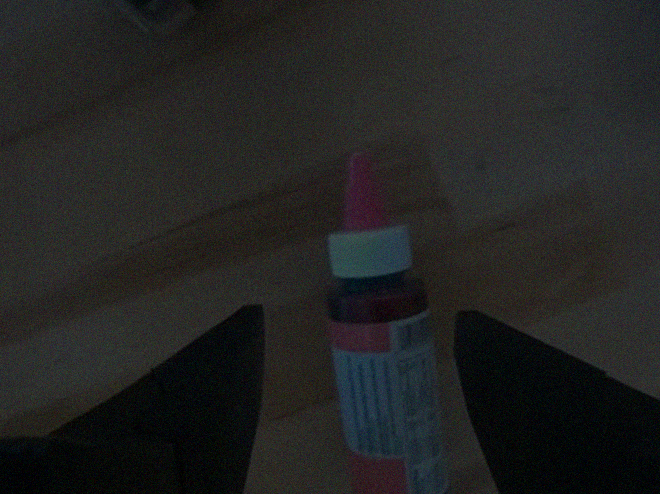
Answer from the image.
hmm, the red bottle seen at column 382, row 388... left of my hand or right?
right
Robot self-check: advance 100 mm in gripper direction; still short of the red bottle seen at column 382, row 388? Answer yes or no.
no
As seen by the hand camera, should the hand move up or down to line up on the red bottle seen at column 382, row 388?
down
